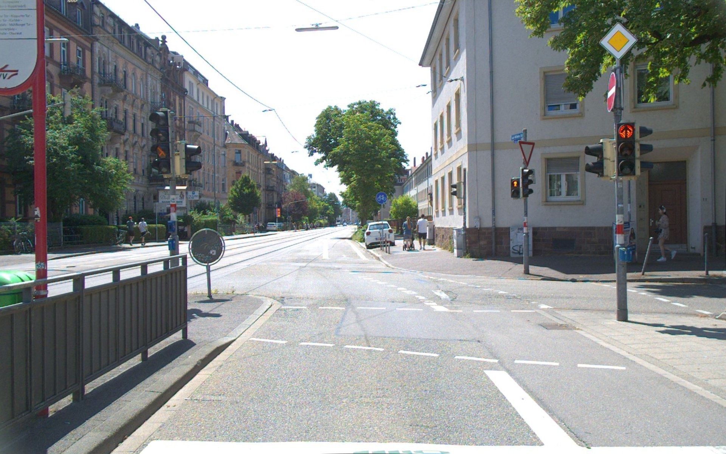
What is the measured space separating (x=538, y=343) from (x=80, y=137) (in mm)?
34568

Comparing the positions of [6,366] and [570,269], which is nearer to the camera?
[6,366]

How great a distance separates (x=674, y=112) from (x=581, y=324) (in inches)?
552

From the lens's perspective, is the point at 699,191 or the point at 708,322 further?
the point at 699,191

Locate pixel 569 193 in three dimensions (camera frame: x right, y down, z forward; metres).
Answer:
(7.41, -1.06, 22.54)

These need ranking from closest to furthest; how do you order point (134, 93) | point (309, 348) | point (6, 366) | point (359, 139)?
1. point (6, 366)
2. point (309, 348)
3. point (359, 139)
4. point (134, 93)

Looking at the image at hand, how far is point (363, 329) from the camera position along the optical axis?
8941 mm

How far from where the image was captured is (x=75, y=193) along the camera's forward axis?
34.7 metres

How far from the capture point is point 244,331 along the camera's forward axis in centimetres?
860

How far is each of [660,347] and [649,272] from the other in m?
9.86

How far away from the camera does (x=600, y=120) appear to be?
21.6 metres

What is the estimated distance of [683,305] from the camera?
36.4 ft

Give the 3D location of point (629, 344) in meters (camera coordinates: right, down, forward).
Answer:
(3.41, 1.51, 8.01)

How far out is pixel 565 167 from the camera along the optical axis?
73.0 feet

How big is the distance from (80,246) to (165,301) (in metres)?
33.7

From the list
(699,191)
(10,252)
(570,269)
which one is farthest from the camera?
(10,252)

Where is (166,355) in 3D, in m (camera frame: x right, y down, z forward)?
(-2.16, 1.34, 6.53)

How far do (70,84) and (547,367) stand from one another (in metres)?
46.2

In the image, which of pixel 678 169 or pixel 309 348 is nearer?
pixel 309 348

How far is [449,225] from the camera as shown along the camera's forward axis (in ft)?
94.5

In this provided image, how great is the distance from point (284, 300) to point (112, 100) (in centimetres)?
4746

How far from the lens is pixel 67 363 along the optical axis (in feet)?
15.0

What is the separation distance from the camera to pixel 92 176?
125ft
